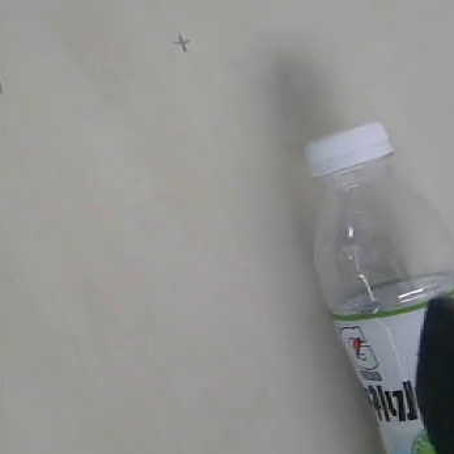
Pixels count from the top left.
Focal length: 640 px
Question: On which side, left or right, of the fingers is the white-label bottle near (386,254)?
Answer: My answer: right.

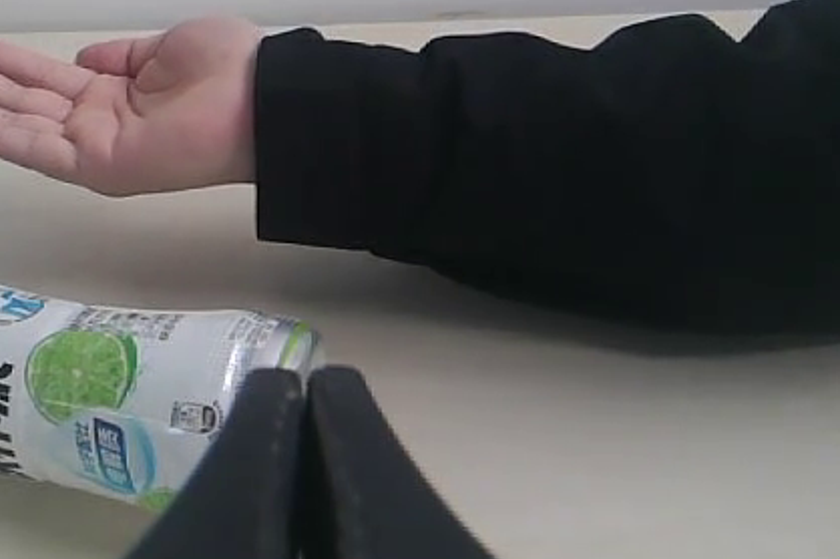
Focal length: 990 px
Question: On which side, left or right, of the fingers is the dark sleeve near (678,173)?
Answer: My answer: right.

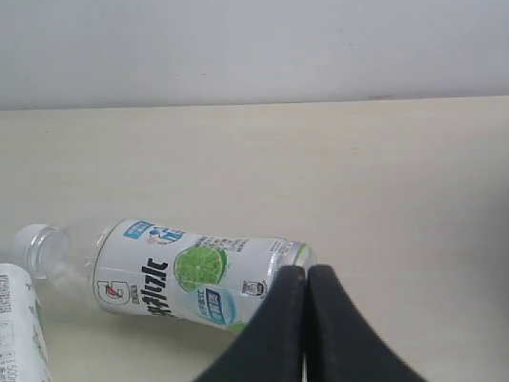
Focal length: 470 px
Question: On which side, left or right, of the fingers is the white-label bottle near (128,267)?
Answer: My answer: left.

